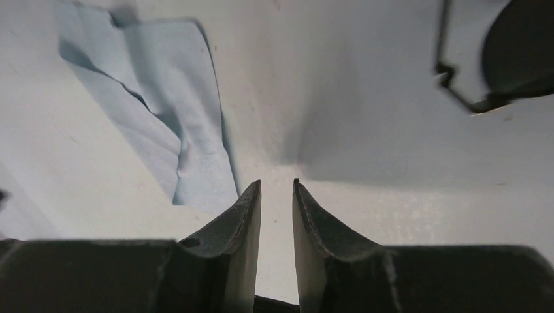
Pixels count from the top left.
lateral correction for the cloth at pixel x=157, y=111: Left 8 cm
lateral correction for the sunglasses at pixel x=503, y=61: Right 6 cm
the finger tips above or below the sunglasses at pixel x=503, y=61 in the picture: Below
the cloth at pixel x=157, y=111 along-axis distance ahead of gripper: 6 cm
